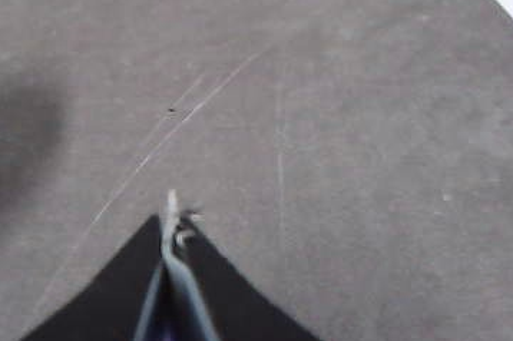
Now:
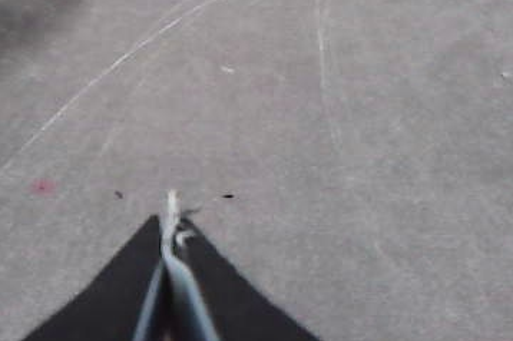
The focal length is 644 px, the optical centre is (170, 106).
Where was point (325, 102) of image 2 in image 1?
[284, 250]
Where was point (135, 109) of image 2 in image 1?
hidden
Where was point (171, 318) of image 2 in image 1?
on the gripper
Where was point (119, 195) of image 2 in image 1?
out of view
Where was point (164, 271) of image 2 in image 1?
on the gripper
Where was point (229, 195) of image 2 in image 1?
out of view
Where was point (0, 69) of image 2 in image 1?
out of view
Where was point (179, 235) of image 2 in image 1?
on the gripper
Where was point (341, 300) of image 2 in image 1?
out of view
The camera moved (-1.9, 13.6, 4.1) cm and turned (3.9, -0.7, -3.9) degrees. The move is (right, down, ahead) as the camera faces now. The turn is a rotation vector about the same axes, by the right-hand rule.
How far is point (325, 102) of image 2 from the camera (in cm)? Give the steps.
Same point in image 1: (284, 250)
Lens distortion: small
Corrected for the turn = (284, 250) rotated by (-3.9, 0.7, 3.9) degrees = (283, 305)
Parallax in y = 305 - 102 = 203 px
Pixels from centre = 305 - 106 = 199 px
Depth = (focal length * move down - pixels from centre * move ahead) / parallax = (644 * 13.6 - 199 * 4.1) / 203 = (8758.4 - 815.9) / 203 = 7942.5 / 203 = 39.1 cm
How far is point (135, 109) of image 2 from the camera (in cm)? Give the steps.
Same point in image 1: hidden, so can't triangulate
Depth ~ 37.1 cm
